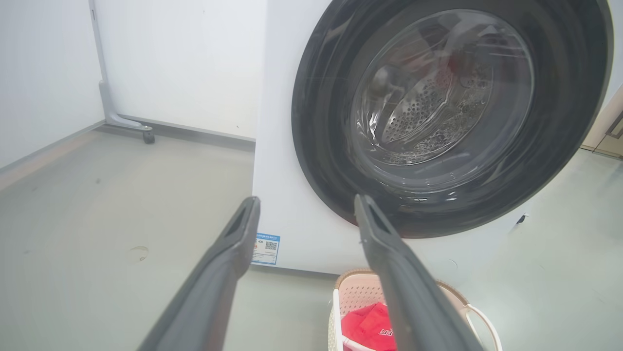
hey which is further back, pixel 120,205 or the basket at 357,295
Pixel 120,205
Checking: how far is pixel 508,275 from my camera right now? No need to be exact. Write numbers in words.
Thirty-one inches
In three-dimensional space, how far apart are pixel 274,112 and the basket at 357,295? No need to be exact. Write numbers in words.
Seventeen inches
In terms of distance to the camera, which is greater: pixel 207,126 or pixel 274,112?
Pixel 207,126
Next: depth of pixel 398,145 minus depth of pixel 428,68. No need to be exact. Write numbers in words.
Three inches
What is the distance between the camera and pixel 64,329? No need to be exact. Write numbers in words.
Seventeen inches
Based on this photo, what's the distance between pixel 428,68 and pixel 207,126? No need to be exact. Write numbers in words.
Forty-one inches
